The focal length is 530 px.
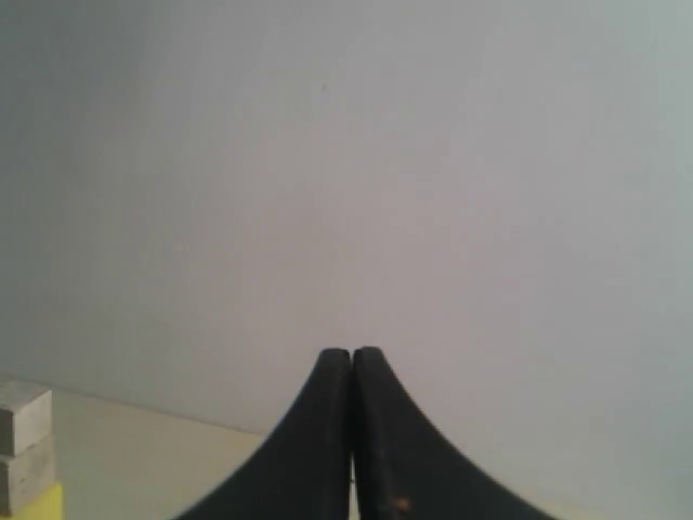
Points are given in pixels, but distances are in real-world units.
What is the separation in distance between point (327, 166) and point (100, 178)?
34.3cm

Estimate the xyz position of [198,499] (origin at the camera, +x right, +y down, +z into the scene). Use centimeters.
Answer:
(-18.5, 32.8, 68.0)

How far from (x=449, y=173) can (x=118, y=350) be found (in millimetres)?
577

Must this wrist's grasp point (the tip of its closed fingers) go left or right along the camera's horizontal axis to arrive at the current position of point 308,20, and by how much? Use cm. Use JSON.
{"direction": "left", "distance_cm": 5.0}

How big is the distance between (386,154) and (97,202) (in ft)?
1.43

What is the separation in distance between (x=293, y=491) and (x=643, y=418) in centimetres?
78.7

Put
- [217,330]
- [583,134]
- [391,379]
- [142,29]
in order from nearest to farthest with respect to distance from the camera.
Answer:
[391,379] → [583,134] → [142,29] → [217,330]

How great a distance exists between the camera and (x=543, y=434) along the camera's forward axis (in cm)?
74.4

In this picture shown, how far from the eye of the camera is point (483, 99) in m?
0.68

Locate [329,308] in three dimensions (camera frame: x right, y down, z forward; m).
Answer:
(-0.023, 0.098, 0.768)

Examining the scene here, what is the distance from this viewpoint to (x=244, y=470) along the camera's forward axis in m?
0.07

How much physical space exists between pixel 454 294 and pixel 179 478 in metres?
0.44

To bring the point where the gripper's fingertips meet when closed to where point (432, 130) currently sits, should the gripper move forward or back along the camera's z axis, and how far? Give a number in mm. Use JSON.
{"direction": "forward", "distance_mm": 578}

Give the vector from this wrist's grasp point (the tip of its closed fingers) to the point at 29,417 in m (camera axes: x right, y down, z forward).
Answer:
(-0.253, 0.108, 0.309)

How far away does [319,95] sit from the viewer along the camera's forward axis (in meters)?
0.71

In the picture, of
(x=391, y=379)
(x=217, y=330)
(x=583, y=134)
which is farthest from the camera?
(x=217, y=330)

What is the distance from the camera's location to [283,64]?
28.19 inches

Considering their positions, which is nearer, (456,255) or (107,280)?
(456,255)

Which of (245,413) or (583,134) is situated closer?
(583,134)

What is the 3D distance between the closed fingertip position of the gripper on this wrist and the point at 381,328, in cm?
64.8

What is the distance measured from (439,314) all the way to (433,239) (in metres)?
0.10

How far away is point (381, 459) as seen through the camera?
75 mm

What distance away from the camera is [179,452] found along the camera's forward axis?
0.77 meters

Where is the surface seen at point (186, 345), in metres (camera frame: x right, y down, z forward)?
(-0.243, 0.161, 0.822)

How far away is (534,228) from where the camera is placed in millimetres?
697

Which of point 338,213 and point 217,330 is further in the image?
point 217,330

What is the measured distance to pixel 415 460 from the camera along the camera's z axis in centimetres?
7.4
